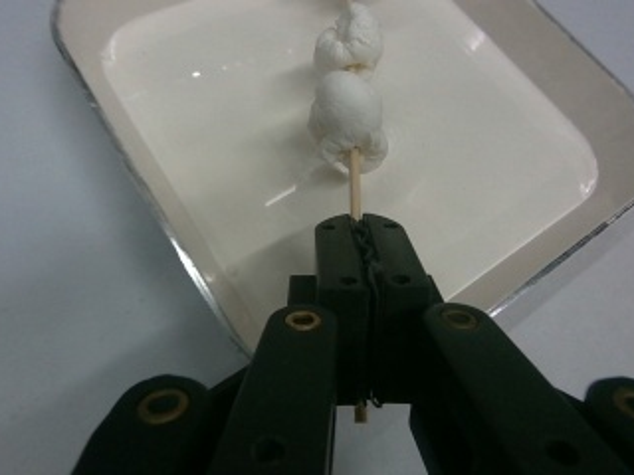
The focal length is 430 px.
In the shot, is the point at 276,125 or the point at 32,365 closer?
the point at 32,365

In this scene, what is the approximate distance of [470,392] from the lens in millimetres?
53

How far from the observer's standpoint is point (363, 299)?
0.07 m

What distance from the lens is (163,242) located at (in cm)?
12.0

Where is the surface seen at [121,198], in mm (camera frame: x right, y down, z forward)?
(-56, -11, 123)

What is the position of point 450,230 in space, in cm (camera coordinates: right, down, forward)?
(4.1, -0.2, 13.2)

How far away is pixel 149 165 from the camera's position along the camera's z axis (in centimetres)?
12.3

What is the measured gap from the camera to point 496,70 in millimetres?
163

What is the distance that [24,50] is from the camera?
13.9 centimetres

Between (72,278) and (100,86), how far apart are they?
0.06m

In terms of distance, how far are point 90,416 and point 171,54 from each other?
0.370ft

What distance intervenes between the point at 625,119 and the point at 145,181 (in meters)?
0.15

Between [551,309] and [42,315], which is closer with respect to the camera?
[42,315]

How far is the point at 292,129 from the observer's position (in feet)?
0.46

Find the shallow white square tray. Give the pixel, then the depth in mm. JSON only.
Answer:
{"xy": [193, 268], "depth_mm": 99}

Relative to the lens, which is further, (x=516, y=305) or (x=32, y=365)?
(x=516, y=305)

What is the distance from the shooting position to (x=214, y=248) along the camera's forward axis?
0.12 m

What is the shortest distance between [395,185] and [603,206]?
7.1 cm
